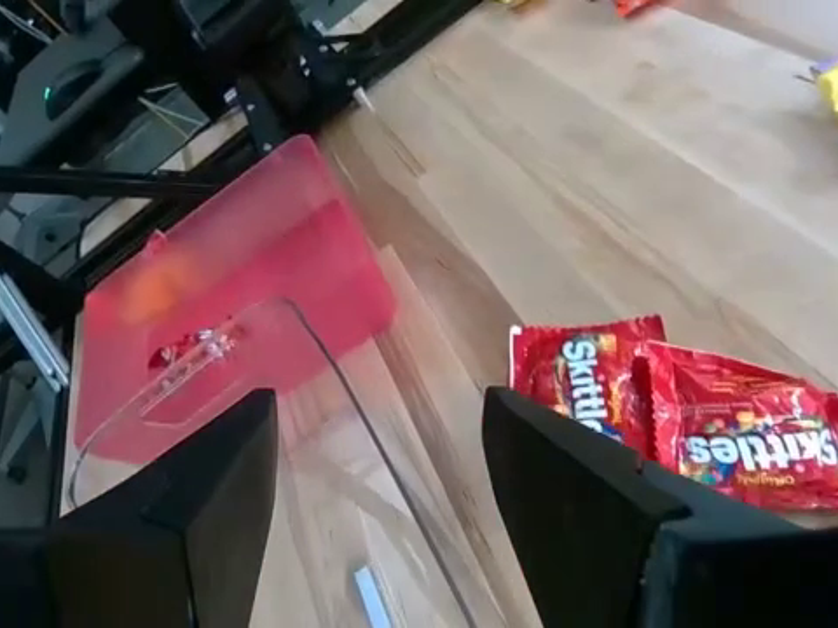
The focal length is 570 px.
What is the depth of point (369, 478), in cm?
34.1
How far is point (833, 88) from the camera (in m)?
0.30
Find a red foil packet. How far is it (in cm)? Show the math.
Location: (575, 374)
Edges: (509, 367), (643, 384)
Size in pixels = sqrt((643 - 509)**2 + (384 - 367)**2) = 135 px
Physical size ~ 6.1 cm
Distance from the camera = focal length * physical size / size in pixels = 570 * 6.1 / 135 = 25.8 cm
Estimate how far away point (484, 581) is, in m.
0.28
